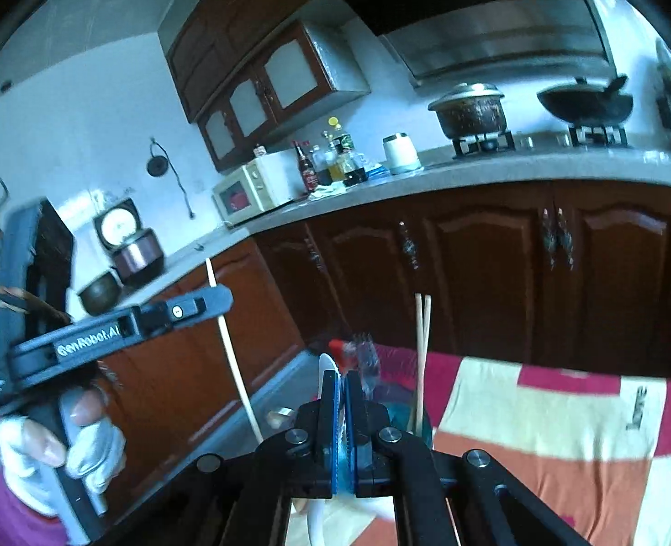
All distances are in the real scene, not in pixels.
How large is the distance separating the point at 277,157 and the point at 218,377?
1.125 meters

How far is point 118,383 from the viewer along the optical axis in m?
0.824

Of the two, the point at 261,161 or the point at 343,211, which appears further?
the point at 261,161

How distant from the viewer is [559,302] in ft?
1.833

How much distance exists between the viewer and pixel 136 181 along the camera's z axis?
1309 mm

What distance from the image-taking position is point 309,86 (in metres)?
1.010

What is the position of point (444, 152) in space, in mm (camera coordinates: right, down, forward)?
(454, -522, 1053)

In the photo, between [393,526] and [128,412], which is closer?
[393,526]

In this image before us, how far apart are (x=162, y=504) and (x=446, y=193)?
2.403 feet

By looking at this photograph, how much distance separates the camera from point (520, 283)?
24.45 inches

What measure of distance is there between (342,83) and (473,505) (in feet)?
4.194

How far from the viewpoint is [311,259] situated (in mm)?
1105

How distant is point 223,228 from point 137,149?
2.636 ft

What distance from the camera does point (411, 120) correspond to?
1.105 metres

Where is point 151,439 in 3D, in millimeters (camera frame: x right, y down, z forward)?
(-829, 709, 890)

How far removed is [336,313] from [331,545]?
3.196ft

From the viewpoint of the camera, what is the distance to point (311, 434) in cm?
7.7

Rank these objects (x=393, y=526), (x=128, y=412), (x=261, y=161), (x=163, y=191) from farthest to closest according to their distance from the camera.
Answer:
(x=163, y=191)
(x=261, y=161)
(x=128, y=412)
(x=393, y=526)

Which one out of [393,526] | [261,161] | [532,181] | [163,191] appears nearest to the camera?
[393,526]

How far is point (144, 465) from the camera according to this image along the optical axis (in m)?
0.846

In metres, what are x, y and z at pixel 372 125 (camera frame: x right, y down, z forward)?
(0.176, -0.726, 1.239)

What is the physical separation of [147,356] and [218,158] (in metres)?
1.284

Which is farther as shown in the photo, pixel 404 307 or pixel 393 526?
pixel 404 307
